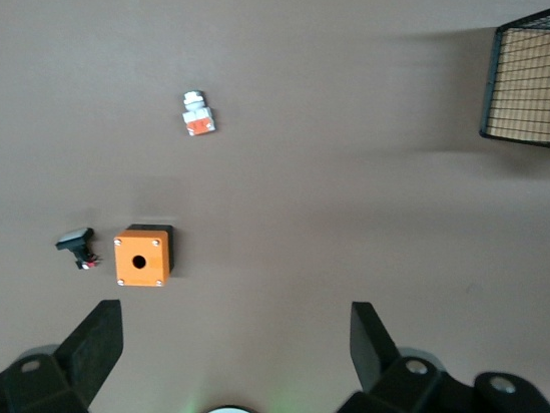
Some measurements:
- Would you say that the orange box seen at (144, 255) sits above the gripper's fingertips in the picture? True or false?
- True.
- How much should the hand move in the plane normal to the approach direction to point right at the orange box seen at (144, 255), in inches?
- 6.4in to the left; 3.6in down.
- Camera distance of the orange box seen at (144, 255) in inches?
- 22.7in.
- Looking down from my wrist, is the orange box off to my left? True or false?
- True.
